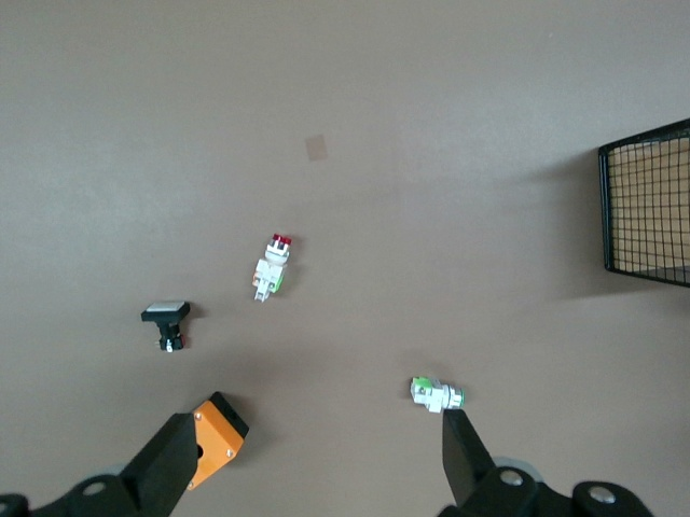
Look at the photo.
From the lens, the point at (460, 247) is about 53.3 cm away.
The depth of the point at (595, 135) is 51.2 cm.
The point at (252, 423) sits 57.0 cm from the camera.
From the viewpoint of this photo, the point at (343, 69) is 51.0 cm away.
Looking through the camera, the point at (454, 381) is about 55.5 cm away.
